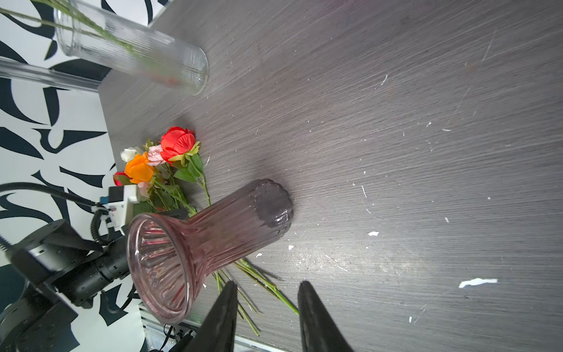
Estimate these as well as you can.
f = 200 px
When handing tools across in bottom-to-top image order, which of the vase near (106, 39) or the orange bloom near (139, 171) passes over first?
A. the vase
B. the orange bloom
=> B. the orange bloom
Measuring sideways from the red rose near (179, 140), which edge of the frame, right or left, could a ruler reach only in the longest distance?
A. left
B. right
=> B. right
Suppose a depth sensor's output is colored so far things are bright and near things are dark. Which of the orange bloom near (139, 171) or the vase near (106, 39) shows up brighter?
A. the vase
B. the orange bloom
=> B. the orange bloom
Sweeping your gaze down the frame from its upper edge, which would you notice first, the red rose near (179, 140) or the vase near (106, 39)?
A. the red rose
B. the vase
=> B. the vase
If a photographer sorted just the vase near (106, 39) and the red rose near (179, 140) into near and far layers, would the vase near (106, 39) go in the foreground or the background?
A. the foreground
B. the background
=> A. the foreground
